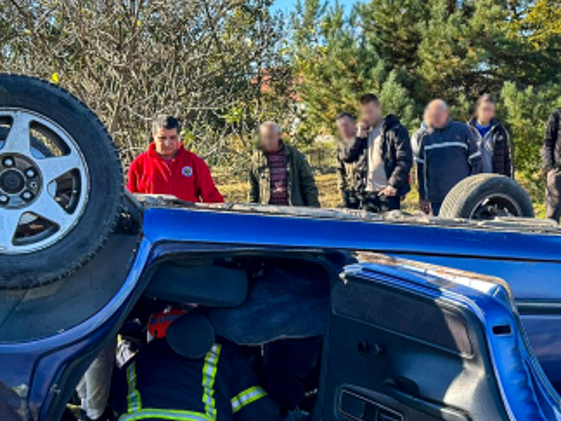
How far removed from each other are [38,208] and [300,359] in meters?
1.37

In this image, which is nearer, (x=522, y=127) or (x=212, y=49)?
(x=212, y=49)

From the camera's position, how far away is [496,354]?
6.67ft

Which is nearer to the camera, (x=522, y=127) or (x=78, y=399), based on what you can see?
(x=78, y=399)

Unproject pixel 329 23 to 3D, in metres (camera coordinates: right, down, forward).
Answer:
(0.89, -3.30, 12.68)

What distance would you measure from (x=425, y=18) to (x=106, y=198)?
1236 centimetres

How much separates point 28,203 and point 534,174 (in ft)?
37.4

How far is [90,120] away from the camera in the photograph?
2417 mm

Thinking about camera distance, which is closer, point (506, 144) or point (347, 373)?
point (347, 373)

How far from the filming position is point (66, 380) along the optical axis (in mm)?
2417

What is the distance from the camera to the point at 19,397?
92.4 inches

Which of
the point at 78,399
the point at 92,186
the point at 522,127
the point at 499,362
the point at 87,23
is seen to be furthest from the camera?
the point at 522,127

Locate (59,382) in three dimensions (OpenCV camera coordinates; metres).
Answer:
(-0.74, 0.58, 2.39)

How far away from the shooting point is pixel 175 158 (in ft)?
17.8

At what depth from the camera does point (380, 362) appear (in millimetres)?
2406

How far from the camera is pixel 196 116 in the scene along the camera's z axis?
7947mm

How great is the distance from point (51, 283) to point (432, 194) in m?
5.05

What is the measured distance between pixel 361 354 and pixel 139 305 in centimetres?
111

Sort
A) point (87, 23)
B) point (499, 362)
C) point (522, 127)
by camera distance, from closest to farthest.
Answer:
point (499, 362) < point (87, 23) < point (522, 127)

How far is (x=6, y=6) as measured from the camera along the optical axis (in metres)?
7.47

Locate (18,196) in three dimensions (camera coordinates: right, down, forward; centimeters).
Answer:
(-86, -4, 238)

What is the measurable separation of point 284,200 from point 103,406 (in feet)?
12.4

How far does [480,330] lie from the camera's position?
204 centimetres
